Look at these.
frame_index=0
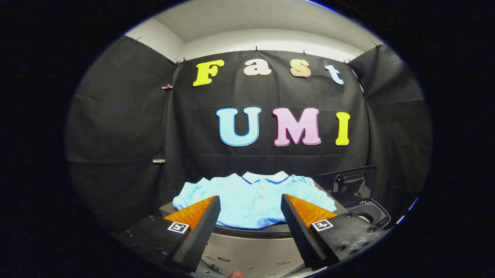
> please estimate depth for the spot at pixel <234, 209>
7.2 inches.
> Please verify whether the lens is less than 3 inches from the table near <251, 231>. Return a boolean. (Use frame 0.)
False
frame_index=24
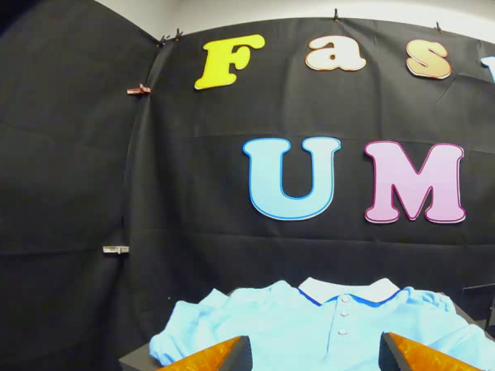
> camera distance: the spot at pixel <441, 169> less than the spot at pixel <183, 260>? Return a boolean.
True
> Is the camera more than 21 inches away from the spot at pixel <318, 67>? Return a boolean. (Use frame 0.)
True
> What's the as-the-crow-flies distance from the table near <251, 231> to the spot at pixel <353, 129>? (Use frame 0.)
I'd say 45.9 inches.
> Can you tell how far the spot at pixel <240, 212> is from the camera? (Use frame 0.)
The camera is 6.9 inches from the spot at pixel <240, 212>.
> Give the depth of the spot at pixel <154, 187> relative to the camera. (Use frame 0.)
It's 27.3 inches away.
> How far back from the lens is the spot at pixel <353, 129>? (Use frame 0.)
About 32.1 inches.
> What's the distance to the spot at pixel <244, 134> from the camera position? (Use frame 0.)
It's 35.0 inches away.
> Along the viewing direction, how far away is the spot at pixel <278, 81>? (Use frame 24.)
36.7 inches, roughly.
